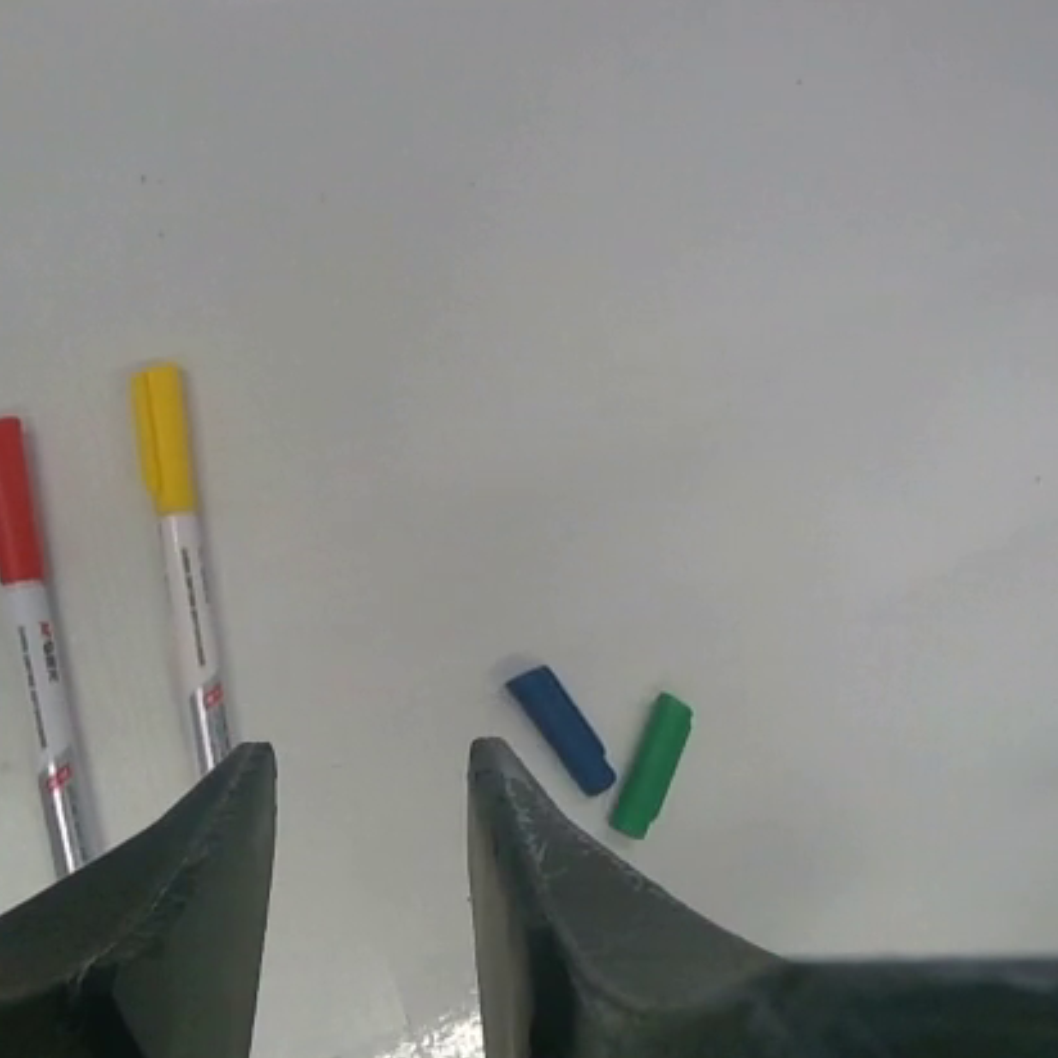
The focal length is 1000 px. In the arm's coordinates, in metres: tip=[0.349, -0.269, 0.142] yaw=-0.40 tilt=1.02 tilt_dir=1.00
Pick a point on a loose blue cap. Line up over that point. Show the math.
Loose blue cap: pixel (563, 730)
Going straight down, the gripper lands at: (265, 759)
Error right in the picture ≈ 0.082 m
Error up in the picture ≈ 0.009 m
Picture right, in the arm's axes = (cos(yaw), sin(yaw)) = (cos(-0.40), sin(-0.40)) = (0.921, -0.389)
Picture up, in the arm's axes = (-sin(yaw), cos(yaw)) = (0.389, 0.921)
Move = error right × picture right + error up × picture up = 0.082 × (0.921, -0.389) + 0.009 × (0.389, 0.921) = (0.079, -0.024) m
New position = tip + move = (0.349, -0.269) + (0.079, -0.024) = (0.428, -0.293) m
Distance to move = √(0.079² + (-0.024)²) = 0.083 m
Lined up before moving (within 0.02 m)? 0.083 ≥ 0.02, so no
